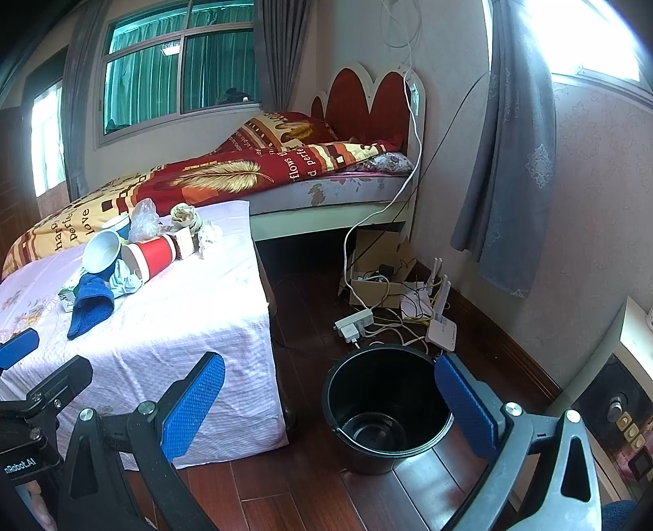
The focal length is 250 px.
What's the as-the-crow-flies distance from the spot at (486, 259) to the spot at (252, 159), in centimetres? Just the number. 80.2
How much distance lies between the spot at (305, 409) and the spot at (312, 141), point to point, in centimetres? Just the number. 141.8
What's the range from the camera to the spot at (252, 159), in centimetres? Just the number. 76.5
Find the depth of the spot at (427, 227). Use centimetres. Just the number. 102.5
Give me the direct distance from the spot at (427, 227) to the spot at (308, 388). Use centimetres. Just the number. 81.2
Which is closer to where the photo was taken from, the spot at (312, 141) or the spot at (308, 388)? spot at (308, 388)
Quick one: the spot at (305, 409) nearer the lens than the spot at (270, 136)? Yes.
